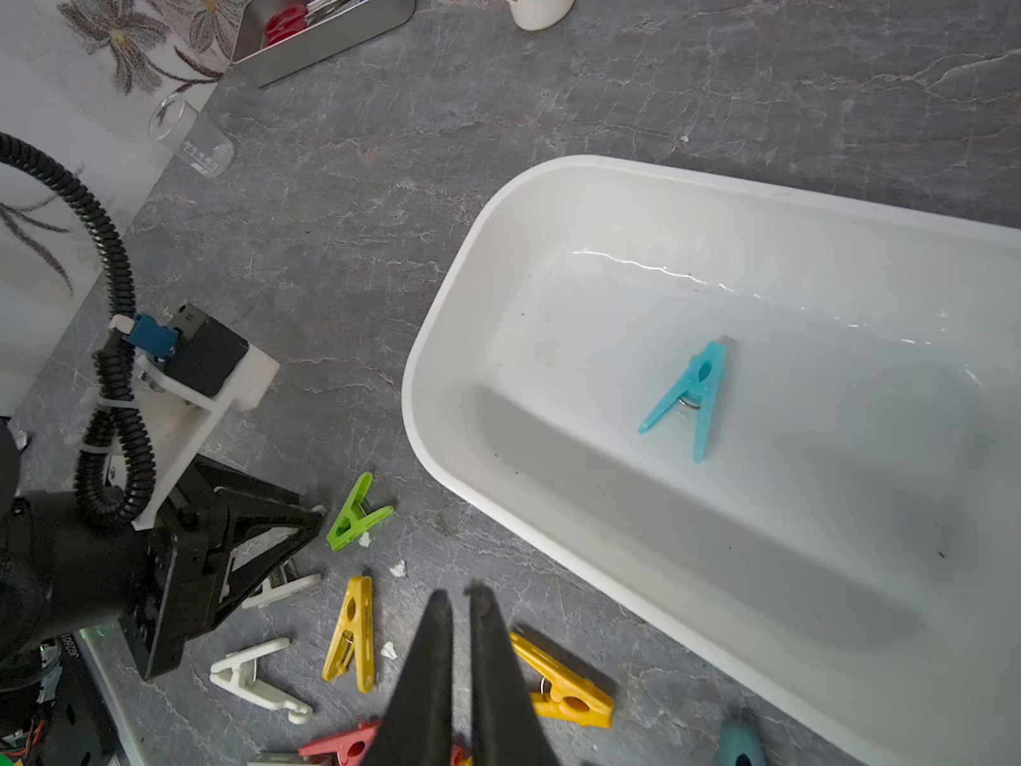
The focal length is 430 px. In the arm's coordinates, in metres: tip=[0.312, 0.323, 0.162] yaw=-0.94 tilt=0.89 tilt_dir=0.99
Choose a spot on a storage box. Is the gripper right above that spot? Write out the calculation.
Storage box: at (428, 371)
Spot straight below the gripper: (568, 575)
Offset right in the image ≈ -0.054 m
Offset up in the image ≈ 0.092 m
Image right, in the arm's axes = (cos(yaw), sin(yaw)) = (cos(-0.94), sin(-0.94)) = (0.590, -0.808)
Image up, in the arm's axes = (-sin(yaw), cos(yaw)) = (0.808, 0.590)
Move = offset right * image right + offset up * image up = -0.054 * (0.590, -0.808) + 0.092 * (0.808, 0.590) = (0.042, 0.098) m
Target = tip + move = (0.312, 0.323) + (0.042, 0.098) = (0.354, 0.421) m
Distance to move = sqrt(0.042^2 + 0.098^2) = 0.107 m
Lined up (within 0.02 m)? 0.107 >= 0.02, so no
